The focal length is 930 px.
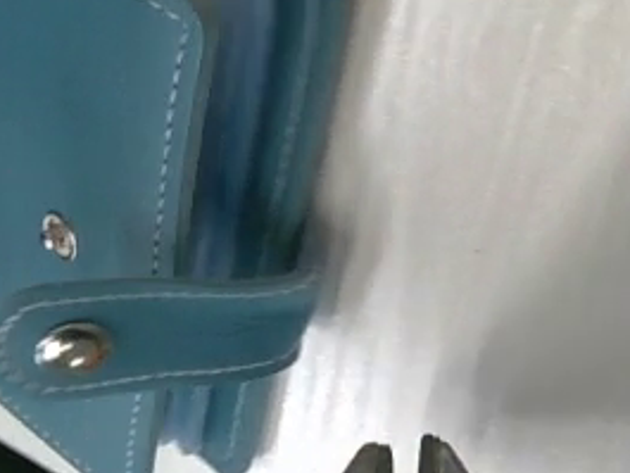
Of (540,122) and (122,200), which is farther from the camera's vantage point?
(122,200)

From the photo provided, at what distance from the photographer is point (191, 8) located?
12.4cm

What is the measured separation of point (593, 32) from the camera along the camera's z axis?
117 mm

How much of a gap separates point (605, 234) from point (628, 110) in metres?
0.018

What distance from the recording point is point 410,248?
0.146 meters

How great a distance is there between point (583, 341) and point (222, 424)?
71 mm

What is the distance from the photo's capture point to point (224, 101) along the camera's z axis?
136mm

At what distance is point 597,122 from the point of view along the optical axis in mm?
121

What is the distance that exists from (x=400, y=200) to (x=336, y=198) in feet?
0.039

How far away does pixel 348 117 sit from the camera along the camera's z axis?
5.64 inches

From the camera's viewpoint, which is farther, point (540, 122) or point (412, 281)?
point (412, 281)

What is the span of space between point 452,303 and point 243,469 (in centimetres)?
6.2

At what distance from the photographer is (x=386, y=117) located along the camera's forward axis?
0.457 feet

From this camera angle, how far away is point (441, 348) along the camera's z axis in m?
0.150

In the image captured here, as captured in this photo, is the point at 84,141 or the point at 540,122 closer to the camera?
the point at 540,122

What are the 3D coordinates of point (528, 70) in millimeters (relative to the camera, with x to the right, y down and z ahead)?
(28, -22, 124)

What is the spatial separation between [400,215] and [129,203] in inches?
1.60

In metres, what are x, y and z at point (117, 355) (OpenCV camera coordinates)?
(-0.028, 0.017, 0.138)

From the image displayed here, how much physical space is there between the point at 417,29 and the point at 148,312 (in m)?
0.055

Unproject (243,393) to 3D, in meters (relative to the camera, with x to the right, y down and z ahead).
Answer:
(-0.012, 0.028, 0.167)

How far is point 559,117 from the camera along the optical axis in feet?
0.405
